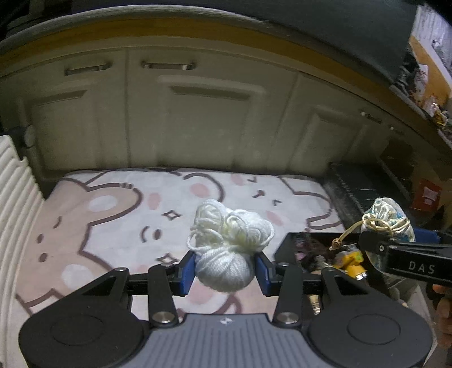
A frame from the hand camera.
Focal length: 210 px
**Hey, how wide's the white yarn ball near <229, 237> (centimetres)? Answer in JSON.**
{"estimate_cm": 4.6}

